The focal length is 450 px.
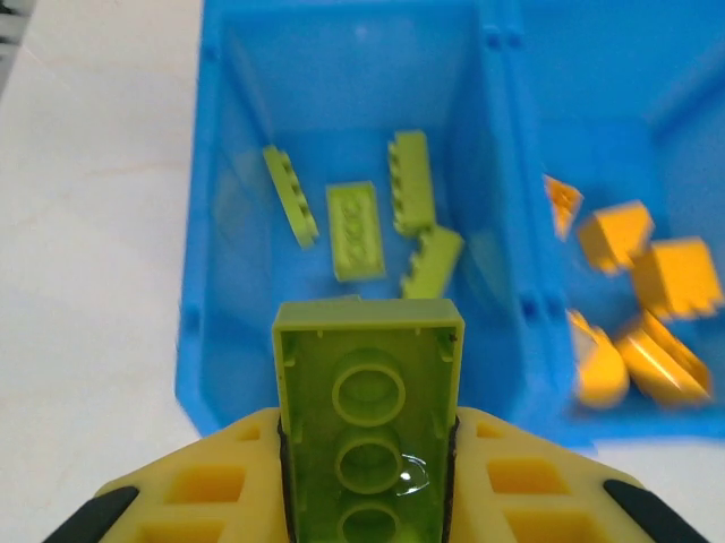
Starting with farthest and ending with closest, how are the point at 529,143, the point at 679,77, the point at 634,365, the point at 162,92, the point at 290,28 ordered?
the point at 162,92 > the point at 679,77 > the point at 634,365 > the point at 290,28 > the point at 529,143

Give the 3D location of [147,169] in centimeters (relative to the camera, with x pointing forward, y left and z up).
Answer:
(32.8, 16.0, 7.6)

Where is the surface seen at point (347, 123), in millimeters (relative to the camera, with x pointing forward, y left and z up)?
(317, 11, 105)

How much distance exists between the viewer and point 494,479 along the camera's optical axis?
69 millimetres

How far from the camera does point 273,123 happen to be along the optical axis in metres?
0.311

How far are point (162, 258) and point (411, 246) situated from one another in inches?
6.84

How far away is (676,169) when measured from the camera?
298 millimetres

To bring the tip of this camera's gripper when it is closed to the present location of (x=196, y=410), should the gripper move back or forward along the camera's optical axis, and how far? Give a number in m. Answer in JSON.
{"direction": "forward", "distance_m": 0.092}

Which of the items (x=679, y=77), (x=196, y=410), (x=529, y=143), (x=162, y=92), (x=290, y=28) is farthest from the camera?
(x=162, y=92)

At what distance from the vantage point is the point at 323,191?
0.315m

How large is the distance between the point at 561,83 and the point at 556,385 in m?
0.207

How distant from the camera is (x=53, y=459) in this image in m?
0.279

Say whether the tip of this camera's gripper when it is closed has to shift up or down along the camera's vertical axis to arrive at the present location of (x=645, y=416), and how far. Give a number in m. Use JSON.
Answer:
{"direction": "down", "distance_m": 0.041}

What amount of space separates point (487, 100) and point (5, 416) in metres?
0.351

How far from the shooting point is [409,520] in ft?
0.270

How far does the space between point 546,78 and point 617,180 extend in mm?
92

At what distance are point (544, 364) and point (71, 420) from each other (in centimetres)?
28.8

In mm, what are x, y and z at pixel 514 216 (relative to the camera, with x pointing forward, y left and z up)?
(197, -67, 24)

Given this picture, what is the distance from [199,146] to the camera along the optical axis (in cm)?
20.9

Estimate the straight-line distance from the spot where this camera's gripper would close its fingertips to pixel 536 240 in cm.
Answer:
13.3

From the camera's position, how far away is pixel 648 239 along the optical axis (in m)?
0.302

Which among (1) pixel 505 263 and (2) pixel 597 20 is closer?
(1) pixel 505 263

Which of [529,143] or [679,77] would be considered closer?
[529,143]

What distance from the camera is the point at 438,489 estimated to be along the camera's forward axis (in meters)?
0.079

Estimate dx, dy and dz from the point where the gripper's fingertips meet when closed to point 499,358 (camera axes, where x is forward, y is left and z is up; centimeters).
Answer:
(11.7, -6.3, -0.6)

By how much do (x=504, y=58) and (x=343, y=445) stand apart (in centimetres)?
20.8

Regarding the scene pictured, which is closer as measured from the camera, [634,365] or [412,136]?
[634,365]
